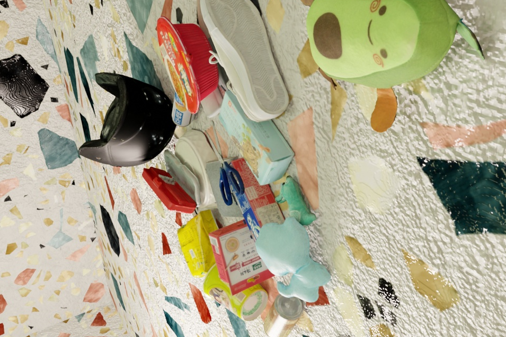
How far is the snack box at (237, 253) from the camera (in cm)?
99.2
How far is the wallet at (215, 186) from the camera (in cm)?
106.1
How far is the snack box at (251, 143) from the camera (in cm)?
87.5
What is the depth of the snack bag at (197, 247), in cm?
126.2
